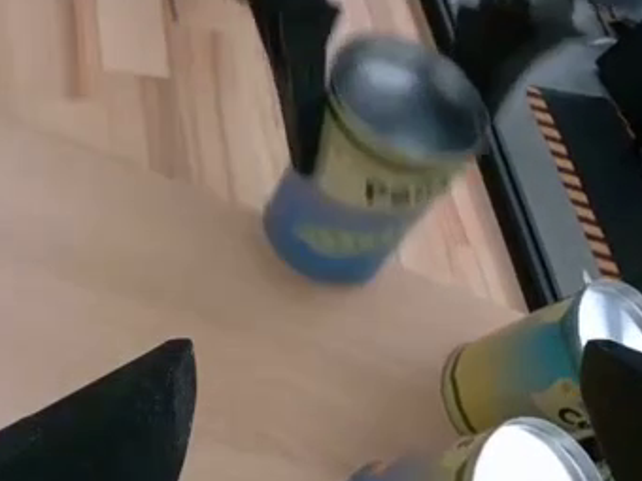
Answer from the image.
Depth of the can @ (374, 168) from the viewer (centimetres)?
25
Guess how far the spot at (489, 95) is from the lens. Use centimetres.
26
Could you estimate how far the spot at (119, 451) is from the camera (centimetres)?
8
Of the spot at (118, 285) and the spot at (427, 464), which one is farther from the camera?
spot at (118, 285)
So is the spot at (393, 187) further from the camera than 20 cm, would you say?
yes
So how far away from us is the spot at (278, 217) in this picture (centimetres)?
31
How far away from the viewer does the spot at (631, 306) sit (centimetres)?
29
